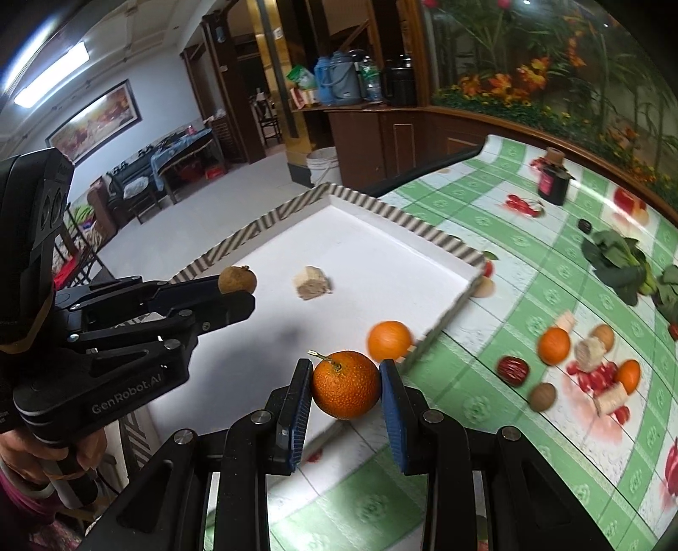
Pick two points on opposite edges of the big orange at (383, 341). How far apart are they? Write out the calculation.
True size: about 3.1 cm
Opposite edges: (367, 344), (411, 337)
Size in pixels = sqrt((411 - 367)^2 + (344 - 337)^2) = 45 px
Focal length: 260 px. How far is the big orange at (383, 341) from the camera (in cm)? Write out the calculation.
Distance = focal length * true size / size in pixels = 260 * 3.1 / 45 = 17.9 cm
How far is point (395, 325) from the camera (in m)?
0.178
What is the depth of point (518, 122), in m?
0.737
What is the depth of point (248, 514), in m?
0.041
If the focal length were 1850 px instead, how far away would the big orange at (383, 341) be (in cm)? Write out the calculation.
Distance = focal length * true size / size in pixels = 1850 * 3.1 / 45 = 127.4 cm
